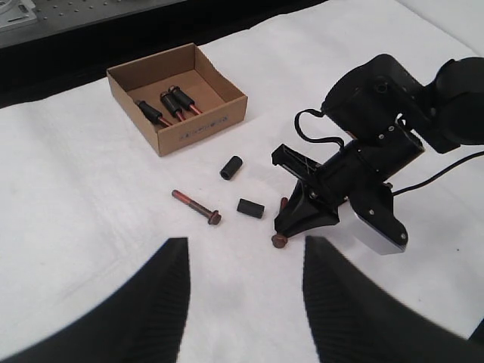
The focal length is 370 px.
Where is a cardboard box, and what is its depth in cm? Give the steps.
Pixel: (140, 79)
Edge pixels: (128, 115), (222, 75)
Span in pixels = √((222 − 128)² + (115 − 75)²) = 102 px
Real span ≈ 16.0 cm
Depth = focal length × real span ÷ span in pixels = 370 × 16.0 ÷ 102 = 58.0 cm
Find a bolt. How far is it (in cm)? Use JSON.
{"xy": [214, 218], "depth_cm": 47.0}
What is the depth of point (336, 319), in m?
0.09
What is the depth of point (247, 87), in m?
0.65
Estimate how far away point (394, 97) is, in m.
0.32
